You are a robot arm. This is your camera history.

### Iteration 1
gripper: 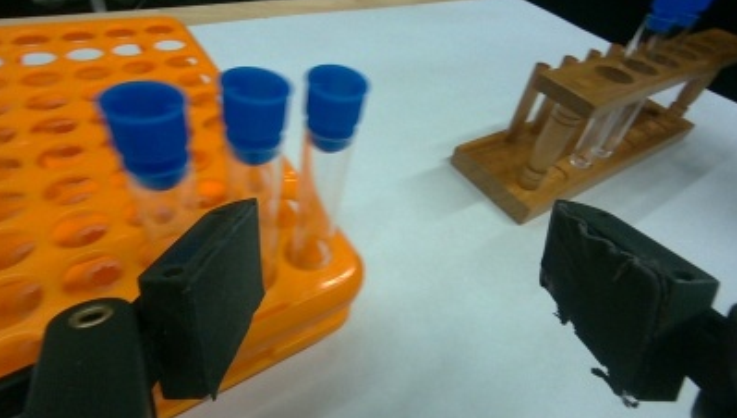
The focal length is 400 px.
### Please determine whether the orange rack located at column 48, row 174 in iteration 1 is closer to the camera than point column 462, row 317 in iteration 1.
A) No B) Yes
B

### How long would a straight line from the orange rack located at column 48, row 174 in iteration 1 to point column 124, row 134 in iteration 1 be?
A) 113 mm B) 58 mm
A


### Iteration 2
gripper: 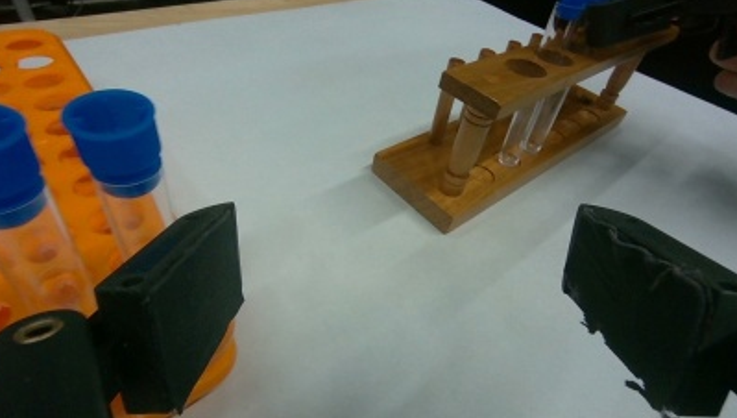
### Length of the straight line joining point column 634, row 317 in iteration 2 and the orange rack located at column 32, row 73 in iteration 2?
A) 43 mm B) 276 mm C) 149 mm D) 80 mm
B

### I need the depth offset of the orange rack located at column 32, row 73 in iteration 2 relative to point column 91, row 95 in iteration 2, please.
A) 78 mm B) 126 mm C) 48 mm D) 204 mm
B

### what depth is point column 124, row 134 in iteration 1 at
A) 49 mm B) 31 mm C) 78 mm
C

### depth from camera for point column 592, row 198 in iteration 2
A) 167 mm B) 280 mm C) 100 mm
B

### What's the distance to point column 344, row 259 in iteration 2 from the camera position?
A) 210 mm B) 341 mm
A

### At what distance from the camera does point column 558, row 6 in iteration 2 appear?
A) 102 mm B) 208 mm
B

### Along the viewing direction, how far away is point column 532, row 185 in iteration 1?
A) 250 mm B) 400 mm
A

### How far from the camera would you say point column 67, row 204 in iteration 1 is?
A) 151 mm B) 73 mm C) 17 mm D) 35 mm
A

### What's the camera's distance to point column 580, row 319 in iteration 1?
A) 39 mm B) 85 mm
B

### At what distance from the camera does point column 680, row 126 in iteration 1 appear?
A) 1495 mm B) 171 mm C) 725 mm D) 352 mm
D

